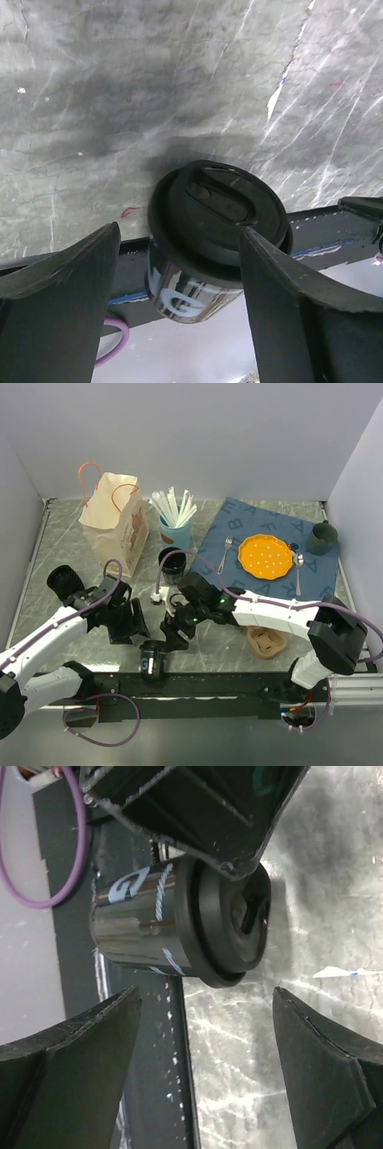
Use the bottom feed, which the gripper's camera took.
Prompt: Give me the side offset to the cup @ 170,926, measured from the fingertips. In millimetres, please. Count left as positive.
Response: 18

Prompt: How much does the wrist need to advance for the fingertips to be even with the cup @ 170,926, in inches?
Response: 1.3

